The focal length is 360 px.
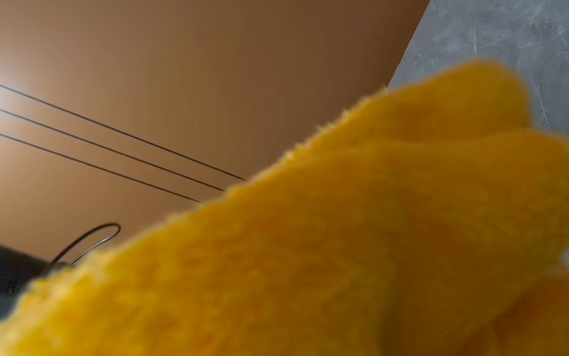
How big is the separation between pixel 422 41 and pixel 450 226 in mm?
642

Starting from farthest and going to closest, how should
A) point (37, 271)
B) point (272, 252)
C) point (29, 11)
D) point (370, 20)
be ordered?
point (370, 20)
point (29, 11)
point (37, 271)
point (272, 252)

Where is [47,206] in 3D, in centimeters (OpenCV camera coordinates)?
(-42.4, 5.4, 70.5)

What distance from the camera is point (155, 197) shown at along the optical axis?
0.737 m

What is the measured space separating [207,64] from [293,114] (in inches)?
6.75

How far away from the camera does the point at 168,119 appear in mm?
694

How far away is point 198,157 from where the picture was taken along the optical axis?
0.725 m

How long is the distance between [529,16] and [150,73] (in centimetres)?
56.5

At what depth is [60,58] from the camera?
634 mm

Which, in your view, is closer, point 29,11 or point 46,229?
point 29,11

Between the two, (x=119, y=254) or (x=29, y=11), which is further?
(x=29, y=11)

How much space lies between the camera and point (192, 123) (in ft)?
2.309

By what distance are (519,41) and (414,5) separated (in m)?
0.308

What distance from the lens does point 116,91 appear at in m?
0.664

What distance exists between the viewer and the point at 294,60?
69.8cm

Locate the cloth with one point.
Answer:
(319, 330)

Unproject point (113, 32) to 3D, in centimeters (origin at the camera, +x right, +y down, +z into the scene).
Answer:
(-26.5, -20.7, 63.7)

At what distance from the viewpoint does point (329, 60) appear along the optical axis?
70.8 cm
